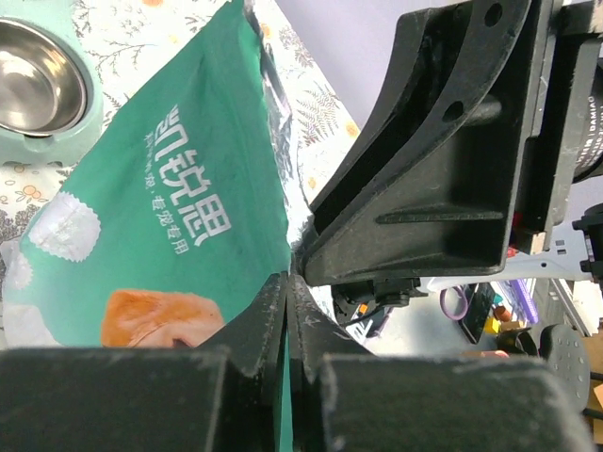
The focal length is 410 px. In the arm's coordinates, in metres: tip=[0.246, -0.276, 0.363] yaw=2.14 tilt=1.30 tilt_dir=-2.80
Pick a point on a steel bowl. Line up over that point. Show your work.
Steel bowl: at (12, 80)
Going straight down, the gripper lands at: (72, 339)
Offset right in the image ≈ -0.104 m
Offset up in the image ≈ 0.248 m
Image right, in the arm's axes = (cos(yaw), sin(yaw)) = (cos(2.14), sin(2.14)) = (-0.539, 0.842)
Image up, in the arm's axes = (-sin(yaw), cos(yaw)) = (-0.842, -0.539)
Move = offset right × image right + offset up × image up = -0.104 × (-0.539, 0.842) + 0.248 × (-0.842, -0.539) = (-0.153, -0.221) m
Target = tip + move = (0.246, -0.276) + (-0.153, -0.221) = (0.093, -0.497) m
Distance to move = √((-0.153)² + (-0.221)²) = 0.269 m
Already lined up (within 0.02 m)? 0.269 ≥ 0.02, so no
